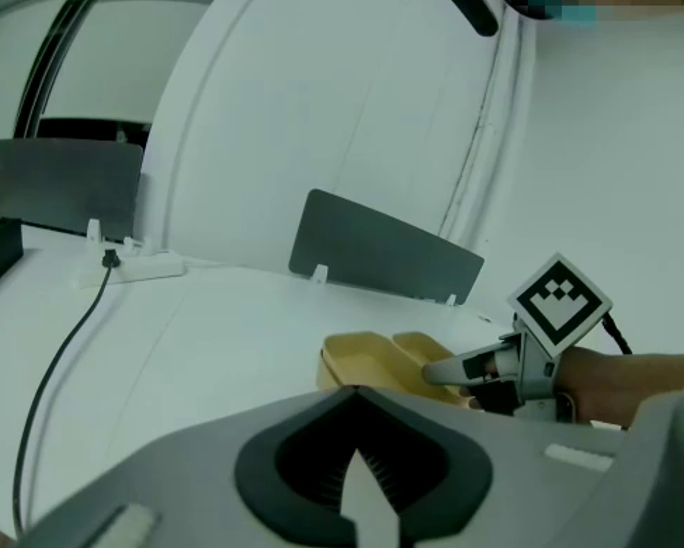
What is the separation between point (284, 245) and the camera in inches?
26.07

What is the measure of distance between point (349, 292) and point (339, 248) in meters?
0.138

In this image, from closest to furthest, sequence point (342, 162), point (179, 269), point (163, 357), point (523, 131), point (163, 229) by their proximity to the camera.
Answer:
1. point (163, 357)
2. point (179, 269)
3. point (163, 229)
4. point (342, 162)
5. point (523, 131)

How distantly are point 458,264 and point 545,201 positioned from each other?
0.594 metres

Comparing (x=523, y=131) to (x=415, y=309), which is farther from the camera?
(x=523, y=131)

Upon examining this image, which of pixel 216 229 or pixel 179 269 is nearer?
pixel 179 269

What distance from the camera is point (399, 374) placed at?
10.06 inches

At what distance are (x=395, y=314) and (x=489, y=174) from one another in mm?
860

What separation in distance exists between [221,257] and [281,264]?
18.9 cm

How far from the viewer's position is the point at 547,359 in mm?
112

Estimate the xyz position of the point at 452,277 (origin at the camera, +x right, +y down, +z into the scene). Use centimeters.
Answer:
(45.3, 1.2, 80.3)

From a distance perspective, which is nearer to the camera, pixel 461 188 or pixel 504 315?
pixel 461 188

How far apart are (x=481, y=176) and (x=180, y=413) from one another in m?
1.067

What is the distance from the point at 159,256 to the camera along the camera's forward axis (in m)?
0.374

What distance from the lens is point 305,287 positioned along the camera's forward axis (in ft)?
1.855

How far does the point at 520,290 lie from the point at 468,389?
0.122 meters

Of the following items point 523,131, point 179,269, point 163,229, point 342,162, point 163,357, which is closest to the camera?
point 163,357

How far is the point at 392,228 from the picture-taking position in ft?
2.075

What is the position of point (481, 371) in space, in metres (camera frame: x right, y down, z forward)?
(0.131, 0.092, 0.166)

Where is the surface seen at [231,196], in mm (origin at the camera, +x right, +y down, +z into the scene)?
(-318, -223, 557)

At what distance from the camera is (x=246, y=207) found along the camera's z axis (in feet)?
1.913

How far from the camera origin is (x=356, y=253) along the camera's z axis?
62.6cm

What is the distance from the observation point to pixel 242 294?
0.418 meters
